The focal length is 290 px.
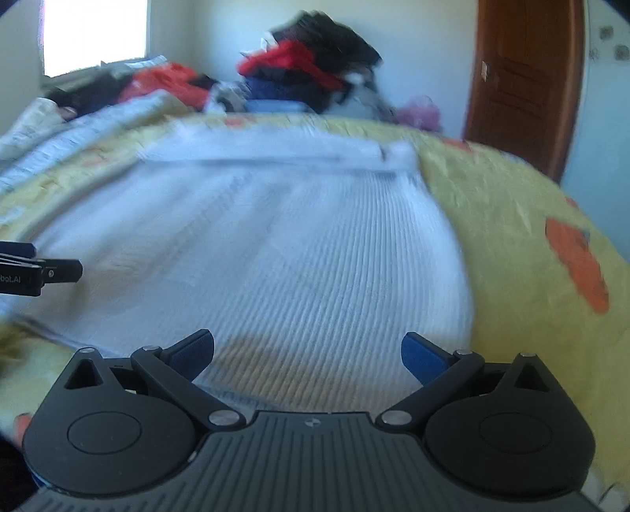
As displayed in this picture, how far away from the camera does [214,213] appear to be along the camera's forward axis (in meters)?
0.265

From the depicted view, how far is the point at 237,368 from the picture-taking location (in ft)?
0.460

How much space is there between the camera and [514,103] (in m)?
1.608

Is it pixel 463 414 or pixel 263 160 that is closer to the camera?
pixel 463 414

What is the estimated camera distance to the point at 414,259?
21.7 cm

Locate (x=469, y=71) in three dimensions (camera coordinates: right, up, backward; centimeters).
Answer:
(122.1, 147.0, -164.9)

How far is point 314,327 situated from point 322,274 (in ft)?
0.156

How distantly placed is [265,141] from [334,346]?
0.370 metres

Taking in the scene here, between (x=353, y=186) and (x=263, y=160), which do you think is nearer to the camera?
(x=353, y=186)

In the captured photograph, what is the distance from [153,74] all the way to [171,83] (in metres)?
0.114

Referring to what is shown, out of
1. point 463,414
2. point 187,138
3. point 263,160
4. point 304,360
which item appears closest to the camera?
point 463,414

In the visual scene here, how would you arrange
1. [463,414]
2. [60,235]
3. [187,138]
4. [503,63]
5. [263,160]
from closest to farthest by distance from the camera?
[463,414] < [60,235] < [263,160] < [187,138] < [503,63]

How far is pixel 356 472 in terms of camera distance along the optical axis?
0.040m

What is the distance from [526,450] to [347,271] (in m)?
0.171

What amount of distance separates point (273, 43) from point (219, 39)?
0.926 meters

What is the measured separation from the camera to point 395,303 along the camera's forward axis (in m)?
0.181

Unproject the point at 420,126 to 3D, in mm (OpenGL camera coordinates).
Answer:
(769, 964, -1805)

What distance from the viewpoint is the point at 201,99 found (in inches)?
36.05

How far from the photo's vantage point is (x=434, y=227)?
244mm

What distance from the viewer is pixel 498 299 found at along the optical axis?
0.188 m

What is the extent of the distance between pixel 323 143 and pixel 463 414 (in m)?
0.431

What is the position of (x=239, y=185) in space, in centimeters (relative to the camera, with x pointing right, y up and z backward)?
(-8.1, 8.7, -31.7)

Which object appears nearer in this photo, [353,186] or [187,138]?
[353,186]
